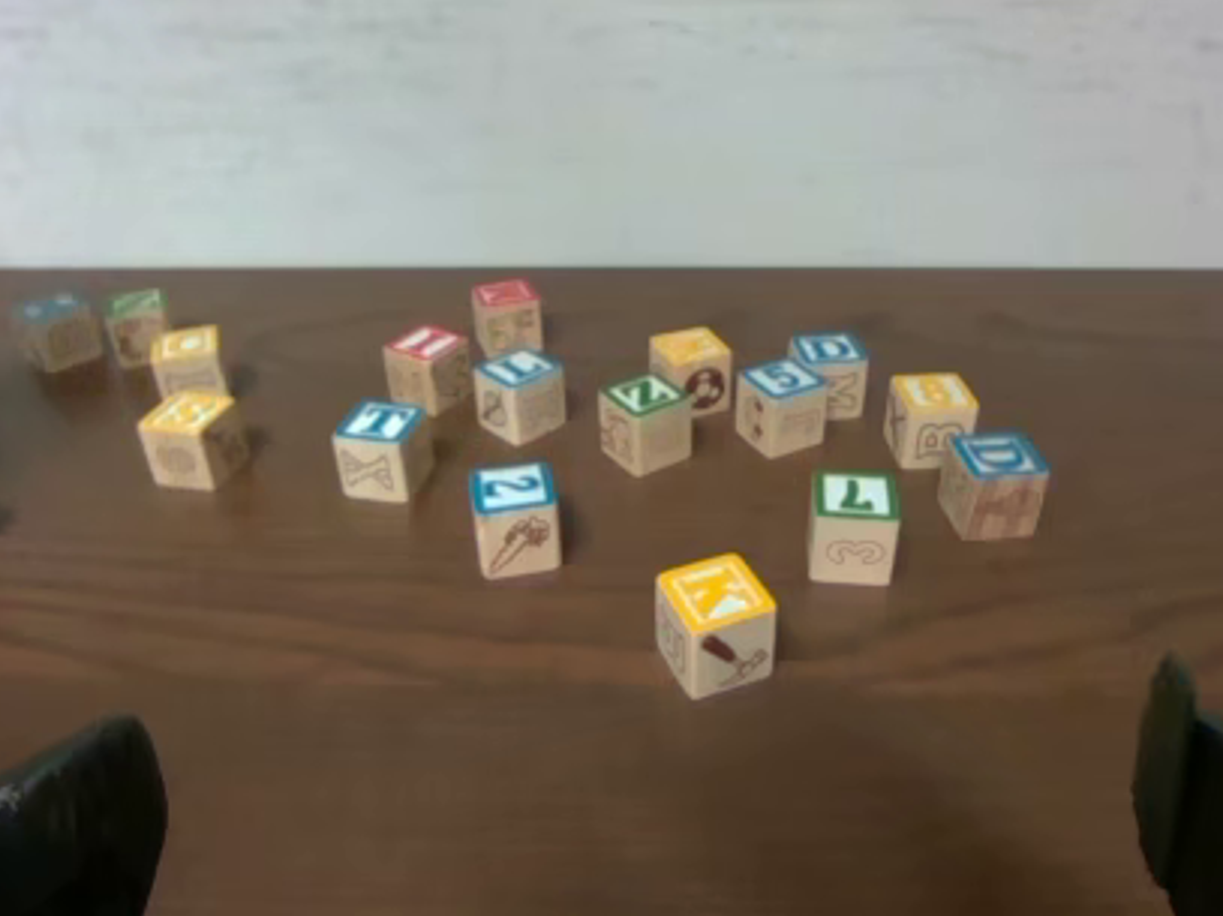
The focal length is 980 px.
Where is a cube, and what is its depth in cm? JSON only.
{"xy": [993, 488], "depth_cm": 36.9}
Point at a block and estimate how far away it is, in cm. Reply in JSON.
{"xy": [713, 596], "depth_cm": 31.1}
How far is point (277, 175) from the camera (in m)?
0.591
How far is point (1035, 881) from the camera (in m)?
0.260
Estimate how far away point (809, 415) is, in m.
0.429
